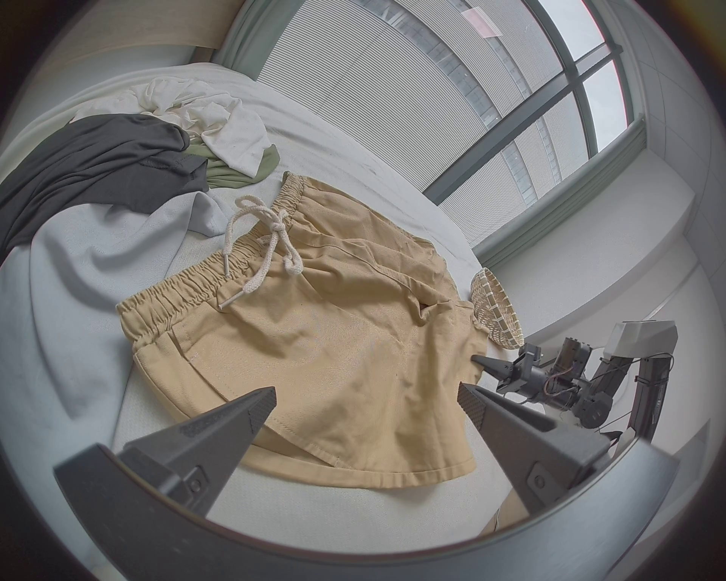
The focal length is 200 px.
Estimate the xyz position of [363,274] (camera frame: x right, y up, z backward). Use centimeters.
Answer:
(0.1, 1.9, -22.4)

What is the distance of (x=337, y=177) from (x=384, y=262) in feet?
0.896

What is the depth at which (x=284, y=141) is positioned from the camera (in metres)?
0.347

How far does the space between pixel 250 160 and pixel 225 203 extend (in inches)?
3.95

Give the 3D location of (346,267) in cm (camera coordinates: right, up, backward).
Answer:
(-1.8, 2.6, -21.2)

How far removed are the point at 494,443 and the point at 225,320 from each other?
0.584 ft

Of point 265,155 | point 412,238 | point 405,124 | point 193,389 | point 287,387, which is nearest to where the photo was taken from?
point 193,389

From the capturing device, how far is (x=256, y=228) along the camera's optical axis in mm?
180

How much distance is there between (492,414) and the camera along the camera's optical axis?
63mm

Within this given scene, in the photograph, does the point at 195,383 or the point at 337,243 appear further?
the point at 337,243

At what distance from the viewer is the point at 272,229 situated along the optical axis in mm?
168

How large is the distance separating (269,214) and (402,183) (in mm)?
941

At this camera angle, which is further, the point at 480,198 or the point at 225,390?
the point at 480,198

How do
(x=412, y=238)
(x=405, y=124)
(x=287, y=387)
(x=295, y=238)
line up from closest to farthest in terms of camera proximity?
(x=287, y=387), (x=295, y=238), (x=412, y=238), (x=405, y=124)

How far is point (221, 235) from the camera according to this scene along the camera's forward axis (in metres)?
0.166

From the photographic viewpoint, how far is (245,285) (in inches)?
5.38

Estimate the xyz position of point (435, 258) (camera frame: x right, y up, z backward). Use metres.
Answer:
(0.181, 0.082, -0.469)

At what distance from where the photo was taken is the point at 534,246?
4.907 ft

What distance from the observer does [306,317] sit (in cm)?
18.3

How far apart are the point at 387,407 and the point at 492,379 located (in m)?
0.350

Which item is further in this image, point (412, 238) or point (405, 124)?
point (405, 124)

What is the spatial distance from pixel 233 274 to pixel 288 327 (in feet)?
0.215

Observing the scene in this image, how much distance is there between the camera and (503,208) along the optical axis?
4.484 ft
